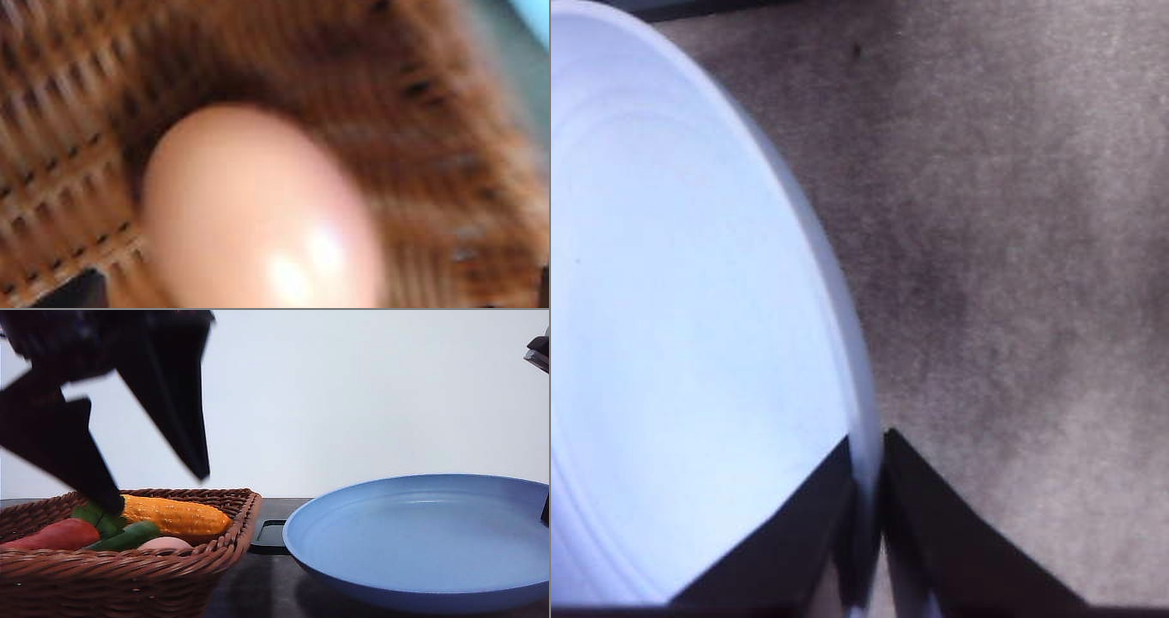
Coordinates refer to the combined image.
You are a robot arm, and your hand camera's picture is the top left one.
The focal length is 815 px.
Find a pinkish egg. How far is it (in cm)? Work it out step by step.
Position in the image: (264, 238)
Opposite edges: (178, 305), (349, 177)
Apparent span = √((349 − 178)² + (305 − 177)²) = 214 px
Real span ≈ 4.3 cm
Depth = focal length × real span / apparent span = 815 × 4.3 / 214 = 16.4 cm
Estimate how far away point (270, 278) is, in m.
0.16
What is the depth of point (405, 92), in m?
0.16
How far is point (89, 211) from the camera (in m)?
0.18
